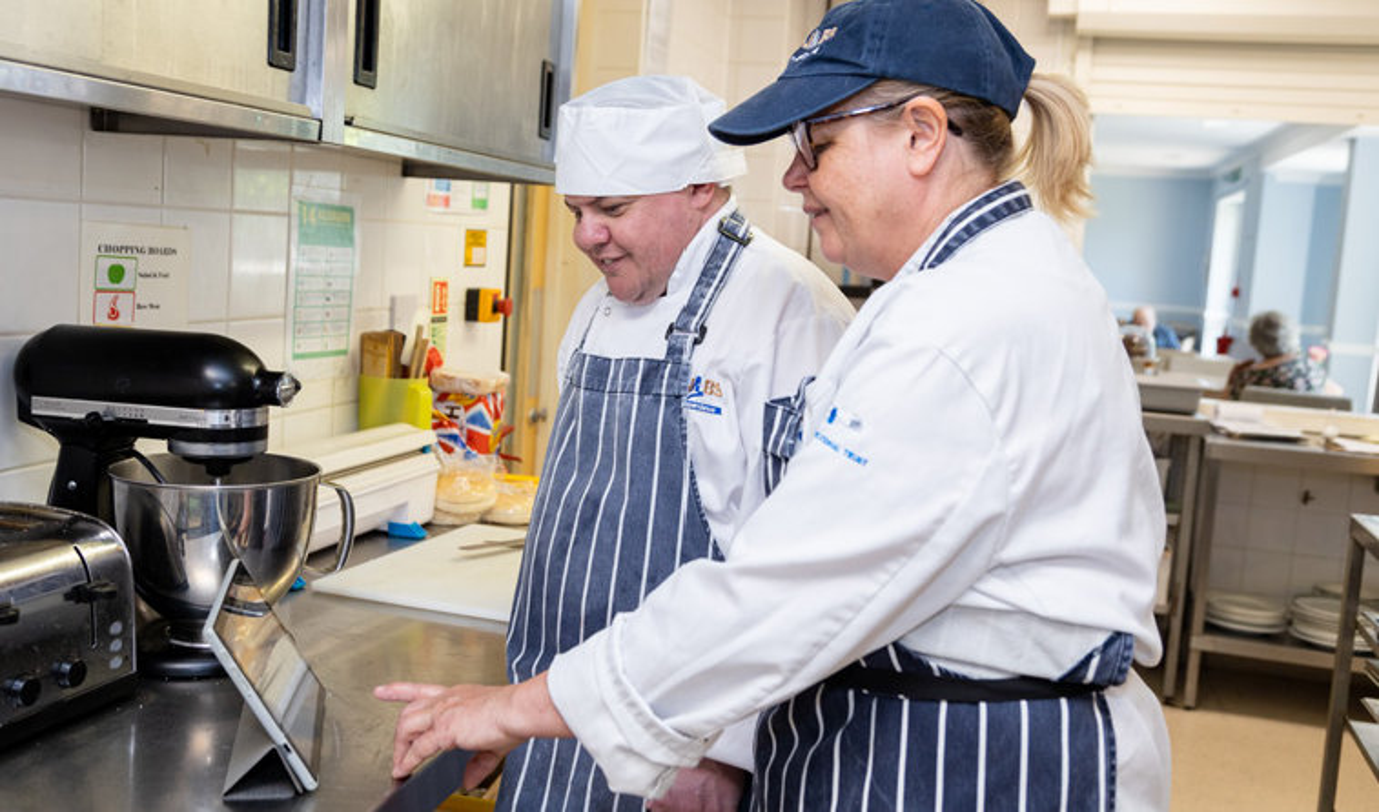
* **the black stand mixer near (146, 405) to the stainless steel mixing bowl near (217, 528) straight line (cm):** 15.6
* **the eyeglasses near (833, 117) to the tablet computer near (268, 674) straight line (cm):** 73.0
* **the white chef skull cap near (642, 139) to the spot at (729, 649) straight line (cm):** 80.6
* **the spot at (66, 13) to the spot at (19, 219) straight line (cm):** 40.4
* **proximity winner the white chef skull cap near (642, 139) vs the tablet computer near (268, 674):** tablet computer
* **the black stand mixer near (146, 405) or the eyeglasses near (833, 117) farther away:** black stand mixer
